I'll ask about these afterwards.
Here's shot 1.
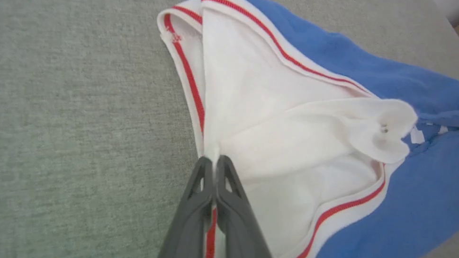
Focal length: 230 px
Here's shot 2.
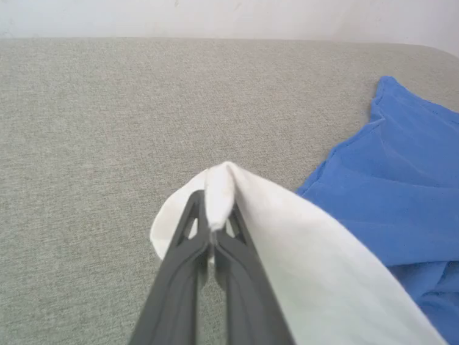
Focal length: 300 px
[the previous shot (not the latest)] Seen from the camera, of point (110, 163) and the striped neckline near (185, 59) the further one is the striped neckline near (185, 59).
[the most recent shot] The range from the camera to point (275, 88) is 292mm.
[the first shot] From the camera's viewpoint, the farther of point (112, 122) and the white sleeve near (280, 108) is the white sleeve near (280, 108).
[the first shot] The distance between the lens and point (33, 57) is 102mm.
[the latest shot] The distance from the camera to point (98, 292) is 155mm.
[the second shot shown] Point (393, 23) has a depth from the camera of 638mm.
